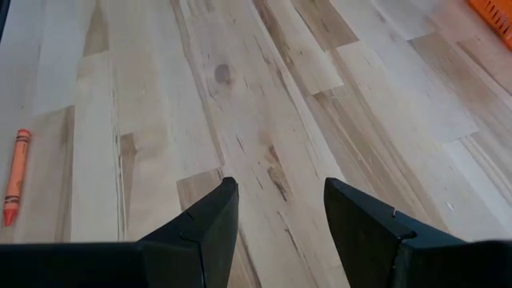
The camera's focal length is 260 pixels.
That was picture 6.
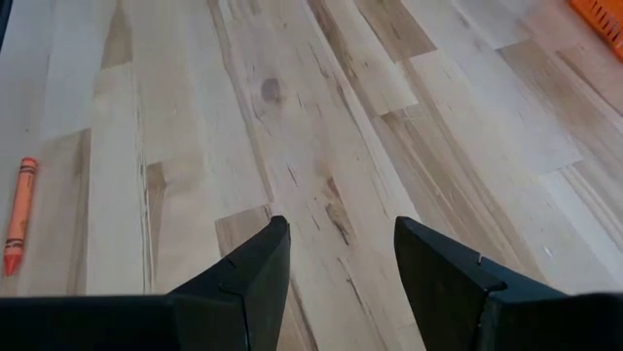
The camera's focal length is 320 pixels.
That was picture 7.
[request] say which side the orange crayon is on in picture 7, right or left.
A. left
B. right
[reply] A.
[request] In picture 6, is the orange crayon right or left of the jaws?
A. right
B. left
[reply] B.
